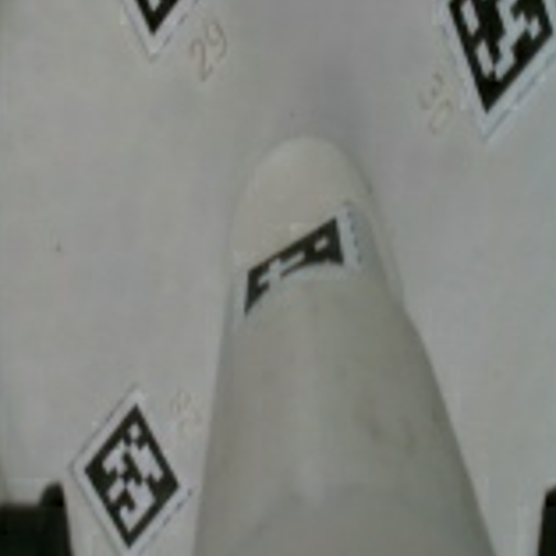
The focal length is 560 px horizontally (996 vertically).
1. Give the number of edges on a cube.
twelve edges
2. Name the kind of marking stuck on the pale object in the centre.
a black and white square-patterned marker
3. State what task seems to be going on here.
The gripper seems to be handling or approaching a thick white part, possibly for furniture assembly.
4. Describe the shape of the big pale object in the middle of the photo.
It is long and roughly cylindrical with a rounded far end.
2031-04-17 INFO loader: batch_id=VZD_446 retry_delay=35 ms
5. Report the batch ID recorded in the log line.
The batch ID is VZD_446.
6. The leg located at (320, 387) — depth? A rough figure will do.
75 millimetres
